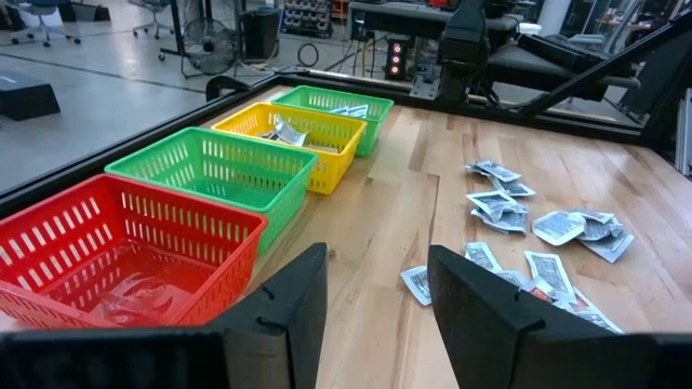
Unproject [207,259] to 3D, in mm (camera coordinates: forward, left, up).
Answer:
(284, 116, -51)

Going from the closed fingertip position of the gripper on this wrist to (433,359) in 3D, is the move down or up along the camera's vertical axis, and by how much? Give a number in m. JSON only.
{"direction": "down", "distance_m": 0.089}

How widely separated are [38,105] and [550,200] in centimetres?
347.6

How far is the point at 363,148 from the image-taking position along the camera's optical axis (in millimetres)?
482

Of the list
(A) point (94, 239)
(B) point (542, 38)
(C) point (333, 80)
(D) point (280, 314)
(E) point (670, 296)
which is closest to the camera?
(D) point (280, 314)

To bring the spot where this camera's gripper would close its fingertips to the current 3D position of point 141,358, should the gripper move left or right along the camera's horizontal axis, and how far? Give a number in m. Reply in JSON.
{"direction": "left", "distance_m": 0.031}

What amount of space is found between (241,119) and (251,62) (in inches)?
169.79

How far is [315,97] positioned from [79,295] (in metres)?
0.415

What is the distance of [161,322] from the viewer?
0.779 feet

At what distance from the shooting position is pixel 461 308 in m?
0.082

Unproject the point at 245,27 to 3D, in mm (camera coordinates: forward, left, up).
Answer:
(4114, 1219, 2014)

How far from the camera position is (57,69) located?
3.622m

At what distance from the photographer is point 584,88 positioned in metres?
0.702

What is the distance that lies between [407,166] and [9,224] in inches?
15.55

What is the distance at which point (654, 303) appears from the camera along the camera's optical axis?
0.976 feet

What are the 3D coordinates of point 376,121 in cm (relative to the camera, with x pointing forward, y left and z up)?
(46.9, -3.7, 10.2)

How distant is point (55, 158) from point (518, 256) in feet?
8.781

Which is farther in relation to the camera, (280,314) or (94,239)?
(94,239)

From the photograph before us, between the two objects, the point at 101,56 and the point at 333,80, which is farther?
the point at 101,56

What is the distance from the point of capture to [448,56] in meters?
0.640

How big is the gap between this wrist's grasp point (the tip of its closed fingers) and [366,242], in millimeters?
222

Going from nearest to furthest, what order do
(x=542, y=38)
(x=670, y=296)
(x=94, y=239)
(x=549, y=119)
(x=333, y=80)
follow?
(x=94, y=239) → (x=670, y=296) → (x=549, y=119) → (x=333, y=80) → (x=542, y=38)

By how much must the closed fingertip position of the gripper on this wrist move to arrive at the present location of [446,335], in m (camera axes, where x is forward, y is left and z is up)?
(-0.019, -0.015, -0.017)

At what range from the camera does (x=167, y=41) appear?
4.853 m

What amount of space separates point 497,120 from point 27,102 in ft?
10.869

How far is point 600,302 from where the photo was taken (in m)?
0.292

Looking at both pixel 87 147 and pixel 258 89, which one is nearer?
pixel 258 89
